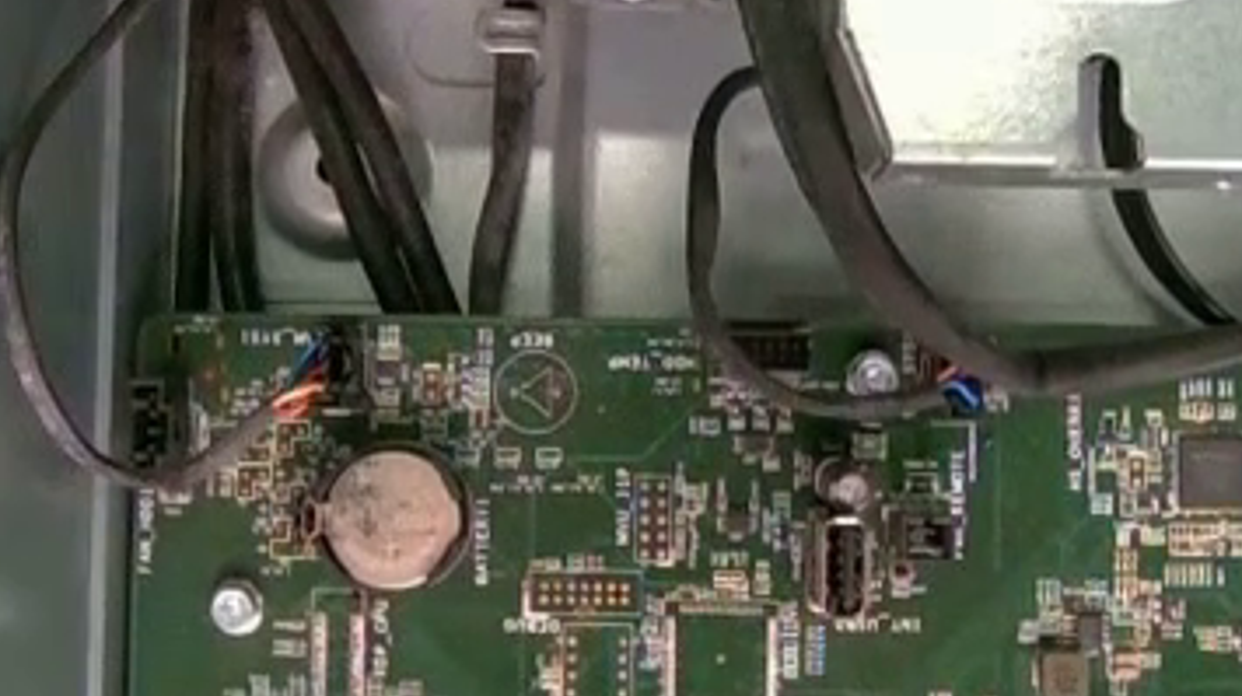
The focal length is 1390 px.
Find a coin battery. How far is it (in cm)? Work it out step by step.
Position in the image: (386, 515)
Endpoints: (342, 468), (444, 570)
Size in the image = √((444 − 342)² + (570 − 468)²) = 144 px
Physical size ≈ 2.1 cm
Depth = focal length × physical size / size in the image = 1390 × 2.1 / 144 = 20.3 cm
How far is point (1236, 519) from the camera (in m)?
0.208
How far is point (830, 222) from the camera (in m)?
0.145
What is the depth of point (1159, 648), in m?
0.207
